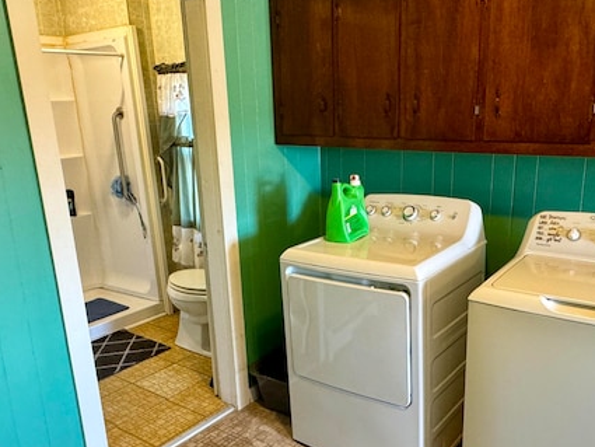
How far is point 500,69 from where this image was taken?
2080 millimetres

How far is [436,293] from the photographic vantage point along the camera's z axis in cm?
197

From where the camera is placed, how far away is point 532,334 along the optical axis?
1607 millimetres

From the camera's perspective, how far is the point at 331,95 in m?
2.59

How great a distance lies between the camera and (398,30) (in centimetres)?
232

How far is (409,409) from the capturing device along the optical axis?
6.56 feet

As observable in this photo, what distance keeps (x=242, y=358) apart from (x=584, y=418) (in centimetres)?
166

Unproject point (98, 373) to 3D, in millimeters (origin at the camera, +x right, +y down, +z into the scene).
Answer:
(-1155, 879, 3245)

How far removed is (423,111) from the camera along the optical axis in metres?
2.32

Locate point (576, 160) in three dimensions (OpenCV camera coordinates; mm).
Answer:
(1179, -268, 2231)

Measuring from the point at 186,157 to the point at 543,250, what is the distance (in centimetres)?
234

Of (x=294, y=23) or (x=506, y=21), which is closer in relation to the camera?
(x=506, y=21)

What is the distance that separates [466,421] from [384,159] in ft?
4.73

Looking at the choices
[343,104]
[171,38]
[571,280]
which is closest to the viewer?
[571,280]

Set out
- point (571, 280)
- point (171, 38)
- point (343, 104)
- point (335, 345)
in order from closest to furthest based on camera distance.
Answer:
point (571, 280) → point (335, 345) → point (343, 104) → point (171, 38)

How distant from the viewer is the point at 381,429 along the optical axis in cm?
211

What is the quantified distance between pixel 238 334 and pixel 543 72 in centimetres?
179

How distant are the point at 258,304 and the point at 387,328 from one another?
102 centimetres

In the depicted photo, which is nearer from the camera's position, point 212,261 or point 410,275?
point 410,275

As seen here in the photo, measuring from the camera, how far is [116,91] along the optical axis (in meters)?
3.93

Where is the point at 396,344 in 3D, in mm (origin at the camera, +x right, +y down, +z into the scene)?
(366, 443, 1954)

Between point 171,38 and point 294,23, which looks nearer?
point 294,23

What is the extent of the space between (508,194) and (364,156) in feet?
2.60
